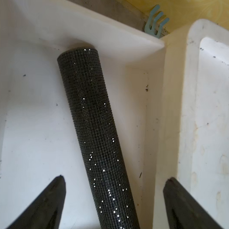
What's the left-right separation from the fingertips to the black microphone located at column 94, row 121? left: 1.6 cm
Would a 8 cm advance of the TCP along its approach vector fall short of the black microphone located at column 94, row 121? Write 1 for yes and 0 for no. 0
